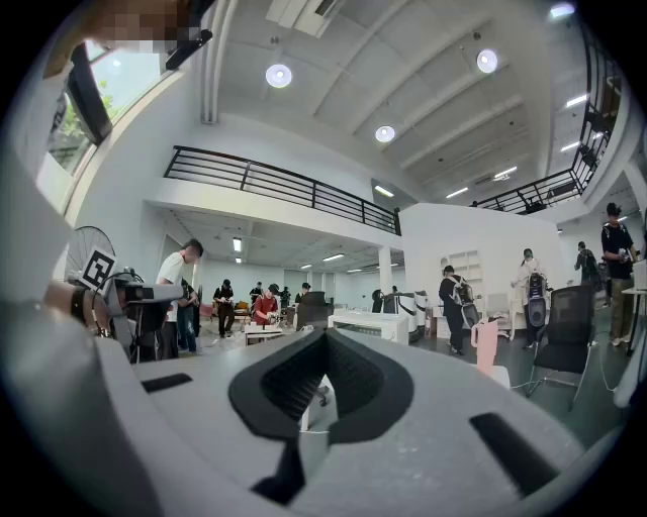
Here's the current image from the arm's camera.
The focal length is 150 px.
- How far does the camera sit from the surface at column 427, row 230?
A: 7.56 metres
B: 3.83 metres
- B
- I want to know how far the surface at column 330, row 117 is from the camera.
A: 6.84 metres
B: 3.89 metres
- B
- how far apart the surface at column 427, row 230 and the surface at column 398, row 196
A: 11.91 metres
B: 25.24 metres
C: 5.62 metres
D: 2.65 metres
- D
